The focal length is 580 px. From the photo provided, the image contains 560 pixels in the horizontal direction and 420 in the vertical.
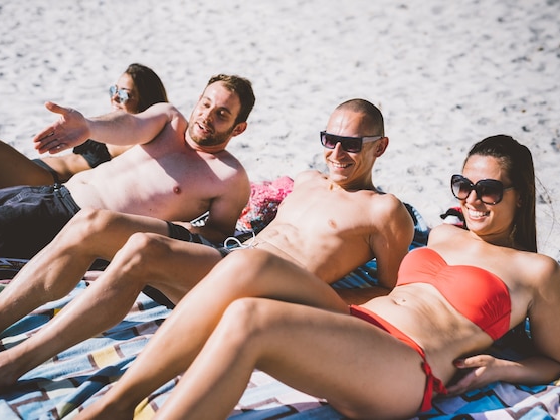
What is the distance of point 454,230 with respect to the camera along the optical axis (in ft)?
9.45

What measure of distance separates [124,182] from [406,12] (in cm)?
716

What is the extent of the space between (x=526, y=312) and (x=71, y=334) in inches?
75.5

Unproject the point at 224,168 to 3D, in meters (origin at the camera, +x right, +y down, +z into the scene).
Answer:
(-0.35, -0.26, 3.62)

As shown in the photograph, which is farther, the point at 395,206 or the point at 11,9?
the point at 11,9

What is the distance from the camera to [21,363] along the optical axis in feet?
7.41

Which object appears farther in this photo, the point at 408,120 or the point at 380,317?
the point at 408,120

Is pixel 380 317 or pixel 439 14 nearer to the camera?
pixel 380 317

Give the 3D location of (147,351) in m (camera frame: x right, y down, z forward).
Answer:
(-0.46, 0.49, 2.00)

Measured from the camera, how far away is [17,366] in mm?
2256

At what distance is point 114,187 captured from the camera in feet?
11.9

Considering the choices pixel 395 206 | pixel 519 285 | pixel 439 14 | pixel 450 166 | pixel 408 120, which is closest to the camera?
pixel 519 285

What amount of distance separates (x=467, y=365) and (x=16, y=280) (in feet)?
6.58

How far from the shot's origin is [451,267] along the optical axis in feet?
8.41

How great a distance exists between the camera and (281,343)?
1.87 meters

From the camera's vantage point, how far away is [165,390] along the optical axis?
91.0 inches

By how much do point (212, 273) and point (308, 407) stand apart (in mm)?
702

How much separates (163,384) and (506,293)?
4.72 ft

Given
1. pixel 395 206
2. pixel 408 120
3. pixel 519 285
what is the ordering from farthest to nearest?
pixel 408 120
pixel 395 206
pixel 519 285

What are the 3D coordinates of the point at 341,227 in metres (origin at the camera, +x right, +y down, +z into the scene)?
(0.33, 0.09, 3.07)

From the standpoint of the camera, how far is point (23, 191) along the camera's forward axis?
3616mm

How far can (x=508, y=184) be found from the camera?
8.50 feet

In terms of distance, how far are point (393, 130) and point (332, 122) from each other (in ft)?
10.2
